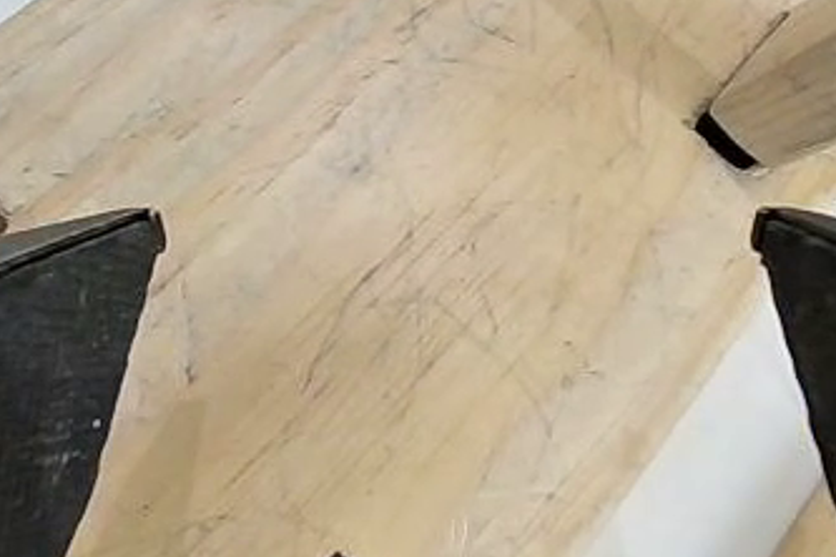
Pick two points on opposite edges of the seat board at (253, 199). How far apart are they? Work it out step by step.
Real size ≈ 13.4 cm
Edges: (15, 15), (629, 489)
Apparent size = √((629 - 15)² + (489 - 15)²) = 776 px
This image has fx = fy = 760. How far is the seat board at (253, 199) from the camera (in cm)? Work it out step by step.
Distance = focal length × real size / apparent size = 760 × 13.4 / 776 = 13.1 cm
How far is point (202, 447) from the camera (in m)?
0.116
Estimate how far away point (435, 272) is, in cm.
13.0
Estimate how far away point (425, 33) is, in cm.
14.6
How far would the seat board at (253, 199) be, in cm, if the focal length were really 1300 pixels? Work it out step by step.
Distance = focal length × real size / apparent size = 1300 × 13.4 / 776 = 22.4 cm
